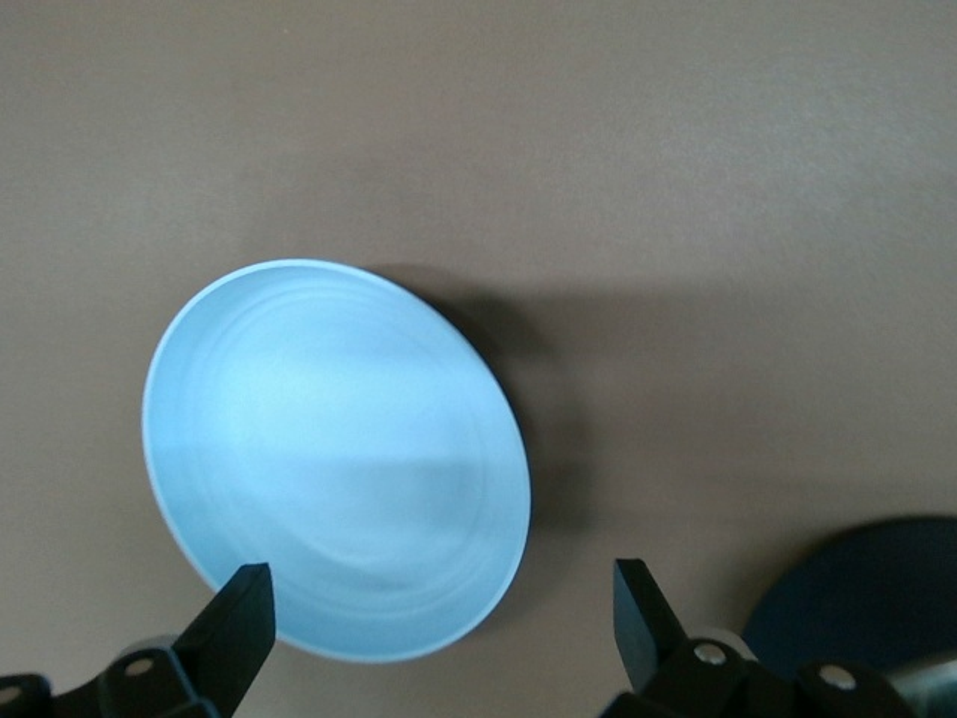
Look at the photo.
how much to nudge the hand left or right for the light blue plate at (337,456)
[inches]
It comes to 2.4 inches to the left.
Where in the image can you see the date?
I don't see the date anywhere in the frame.
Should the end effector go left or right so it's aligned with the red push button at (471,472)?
There isn't a red push button in this view.
